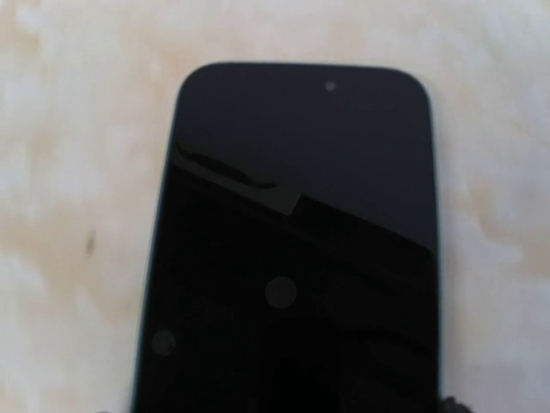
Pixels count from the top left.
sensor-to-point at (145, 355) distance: 99 mm
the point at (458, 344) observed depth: 105 mm
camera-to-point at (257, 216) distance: 109 mm
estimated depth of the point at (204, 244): 107 mm
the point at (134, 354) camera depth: 104 mm
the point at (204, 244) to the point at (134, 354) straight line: 33 mm
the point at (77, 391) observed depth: 100 mm
